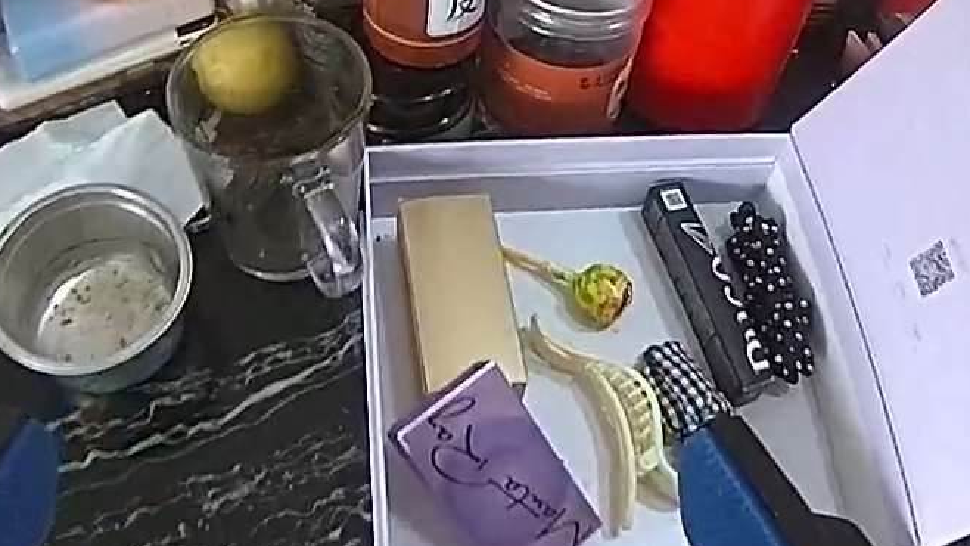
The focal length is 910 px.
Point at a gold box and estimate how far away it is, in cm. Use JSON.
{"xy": [460, 289], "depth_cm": 39.7}
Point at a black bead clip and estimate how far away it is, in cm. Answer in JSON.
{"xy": [777, 289], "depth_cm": 40.6}
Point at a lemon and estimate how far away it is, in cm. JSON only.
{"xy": [248, 65], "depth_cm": 47.2}
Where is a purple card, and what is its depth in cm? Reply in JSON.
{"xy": [497, 496], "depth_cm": 34.2}
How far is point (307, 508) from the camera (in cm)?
37.9
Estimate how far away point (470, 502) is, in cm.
33.9
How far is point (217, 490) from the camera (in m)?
0.383
